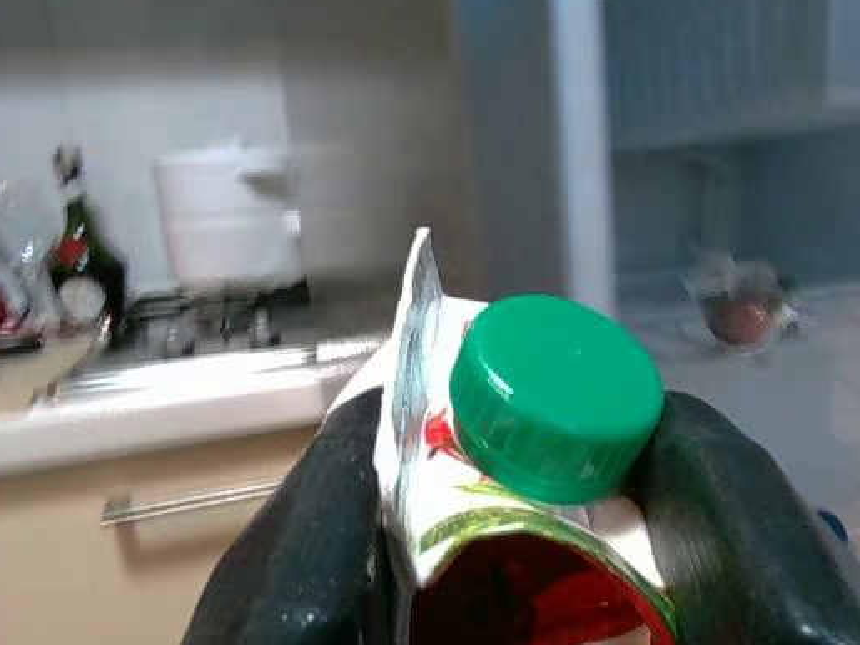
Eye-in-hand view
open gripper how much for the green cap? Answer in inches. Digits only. 0.9
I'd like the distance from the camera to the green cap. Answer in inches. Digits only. 3.0
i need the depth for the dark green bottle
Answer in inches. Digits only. 36.0
